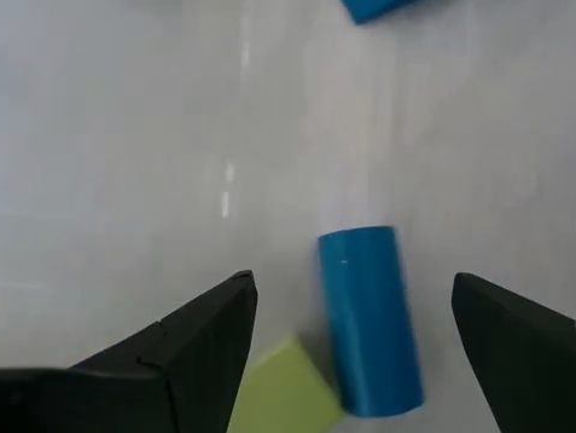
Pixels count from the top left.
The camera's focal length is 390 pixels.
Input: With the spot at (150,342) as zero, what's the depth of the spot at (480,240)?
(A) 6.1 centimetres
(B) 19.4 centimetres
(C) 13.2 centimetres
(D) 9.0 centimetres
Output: (D)
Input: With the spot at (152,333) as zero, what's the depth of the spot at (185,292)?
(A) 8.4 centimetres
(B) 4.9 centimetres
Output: (A)
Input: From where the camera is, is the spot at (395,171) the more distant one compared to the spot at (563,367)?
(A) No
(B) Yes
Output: (B)
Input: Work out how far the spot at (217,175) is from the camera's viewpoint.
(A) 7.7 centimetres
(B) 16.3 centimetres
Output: (B)
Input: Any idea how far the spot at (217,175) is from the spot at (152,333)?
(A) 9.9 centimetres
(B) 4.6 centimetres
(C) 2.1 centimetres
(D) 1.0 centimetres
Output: (A)
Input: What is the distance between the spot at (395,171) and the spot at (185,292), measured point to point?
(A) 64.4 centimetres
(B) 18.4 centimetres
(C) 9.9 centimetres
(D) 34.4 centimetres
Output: (C)
